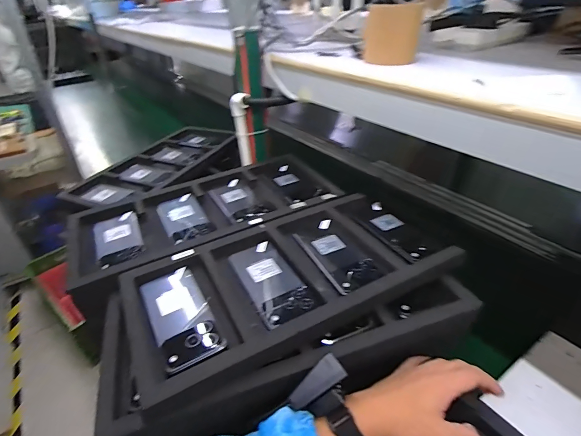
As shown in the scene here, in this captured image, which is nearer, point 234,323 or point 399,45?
point 234,323

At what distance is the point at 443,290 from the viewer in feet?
1.585

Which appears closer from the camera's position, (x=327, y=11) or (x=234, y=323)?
(x=234, y=323)

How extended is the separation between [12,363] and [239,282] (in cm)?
174.3

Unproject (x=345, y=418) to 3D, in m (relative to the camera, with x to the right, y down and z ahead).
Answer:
(0.057, 0.211, 0.357)

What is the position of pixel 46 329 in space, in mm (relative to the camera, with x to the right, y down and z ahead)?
(-1205, 551, 1610)

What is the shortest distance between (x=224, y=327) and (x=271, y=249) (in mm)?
155

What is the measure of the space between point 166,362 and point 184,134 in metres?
0.851

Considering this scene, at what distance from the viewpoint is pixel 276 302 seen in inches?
17.63

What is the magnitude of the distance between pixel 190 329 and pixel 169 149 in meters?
0.710

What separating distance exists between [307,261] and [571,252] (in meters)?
0.599

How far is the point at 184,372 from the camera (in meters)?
0.370

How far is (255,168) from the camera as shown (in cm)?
75.3

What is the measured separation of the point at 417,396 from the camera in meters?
0.367

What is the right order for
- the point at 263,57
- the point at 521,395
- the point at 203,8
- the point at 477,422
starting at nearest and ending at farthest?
1. the point at 477,422
2. the point at 521,395
3. the point at 263,57
4. the point at 203,8

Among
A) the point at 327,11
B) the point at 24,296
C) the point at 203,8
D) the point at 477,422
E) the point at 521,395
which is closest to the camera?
the point at 477,422

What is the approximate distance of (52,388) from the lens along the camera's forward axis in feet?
4.850

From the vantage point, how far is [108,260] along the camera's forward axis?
54.3 cm

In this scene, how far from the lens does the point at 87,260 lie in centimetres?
53.7

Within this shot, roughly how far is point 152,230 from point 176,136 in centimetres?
56.9

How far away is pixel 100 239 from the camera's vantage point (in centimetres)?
58.7

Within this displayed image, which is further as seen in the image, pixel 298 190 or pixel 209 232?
pixel 298 190

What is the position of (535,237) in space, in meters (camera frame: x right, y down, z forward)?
(0.545, 0.044, 0.781)
